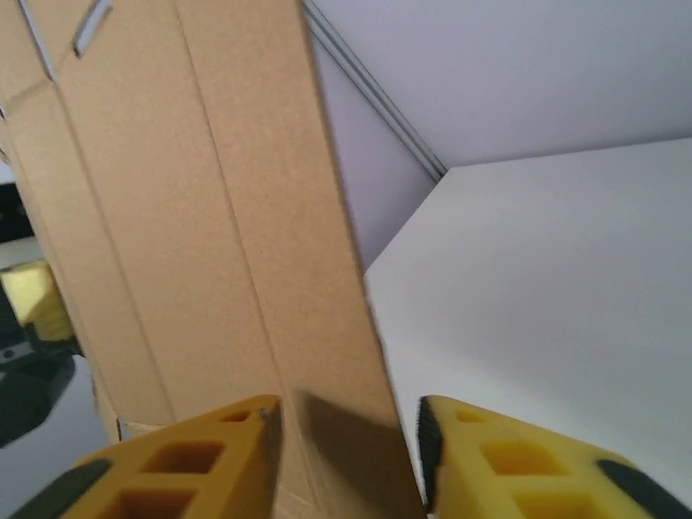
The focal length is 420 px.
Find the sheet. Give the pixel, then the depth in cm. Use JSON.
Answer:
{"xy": [196, 215], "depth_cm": 11.8}

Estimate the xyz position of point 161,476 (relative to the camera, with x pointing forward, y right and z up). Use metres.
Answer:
(0.060, -0.027, -0.031)

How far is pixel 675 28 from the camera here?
0.421 metres

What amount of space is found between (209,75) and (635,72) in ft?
1.825

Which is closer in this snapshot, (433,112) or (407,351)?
(407,351)

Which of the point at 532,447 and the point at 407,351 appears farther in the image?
the point at 407,351

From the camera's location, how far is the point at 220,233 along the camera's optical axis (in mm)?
113

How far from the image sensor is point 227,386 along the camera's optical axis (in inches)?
5.32

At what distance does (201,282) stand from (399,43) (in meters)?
0.667

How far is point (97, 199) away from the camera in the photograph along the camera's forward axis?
0.518 feet

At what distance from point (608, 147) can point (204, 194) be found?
63.7 cm

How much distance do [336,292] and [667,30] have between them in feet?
1.731

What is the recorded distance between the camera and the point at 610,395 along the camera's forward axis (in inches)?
13.85

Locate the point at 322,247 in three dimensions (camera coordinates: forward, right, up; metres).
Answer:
(0.089, -0.005, 0.002)

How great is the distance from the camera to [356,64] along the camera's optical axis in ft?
2.545

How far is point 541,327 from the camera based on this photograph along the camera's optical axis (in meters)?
0.449

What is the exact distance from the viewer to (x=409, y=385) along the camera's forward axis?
0.530 metres

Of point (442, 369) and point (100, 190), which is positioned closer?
point (100, 190)
